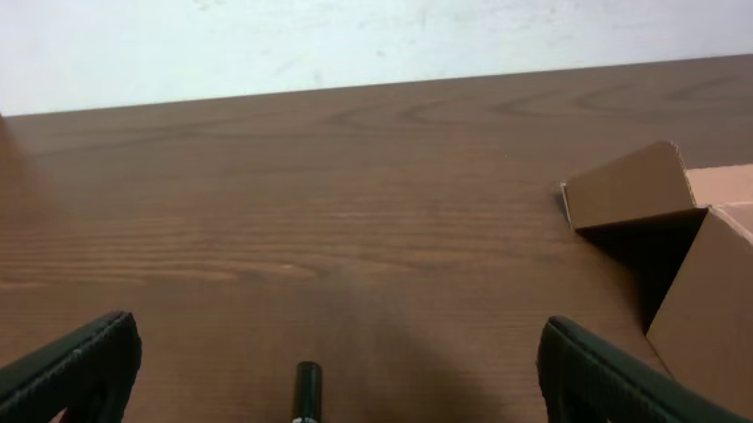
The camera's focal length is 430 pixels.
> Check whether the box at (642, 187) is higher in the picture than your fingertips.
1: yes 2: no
1
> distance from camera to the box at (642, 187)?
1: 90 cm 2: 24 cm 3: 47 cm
2
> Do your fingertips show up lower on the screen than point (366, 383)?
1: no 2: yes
1
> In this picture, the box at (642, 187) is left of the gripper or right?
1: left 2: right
2
